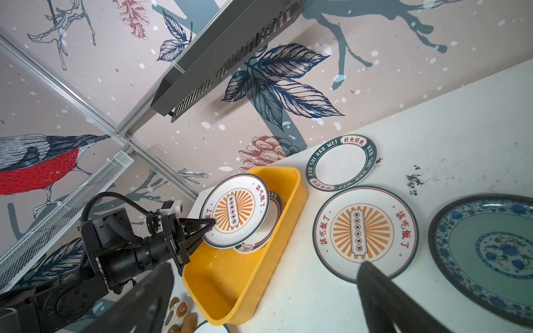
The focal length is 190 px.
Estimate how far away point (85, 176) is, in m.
0.66
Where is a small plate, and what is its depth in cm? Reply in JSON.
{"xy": [236, 204], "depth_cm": 49.7}
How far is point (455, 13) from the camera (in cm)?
36.7
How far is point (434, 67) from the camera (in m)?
0.43
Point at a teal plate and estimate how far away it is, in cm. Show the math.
Pixel: (480, 238)
Endpoints: (480, 195), (480, 305)
Span in the image = 305 - 195 = 110 px
Physical span ≈ 14.0 cm
Depth = focal length · physical span / span in the image = 190 · 14.0 / 110 = 24.2 cm
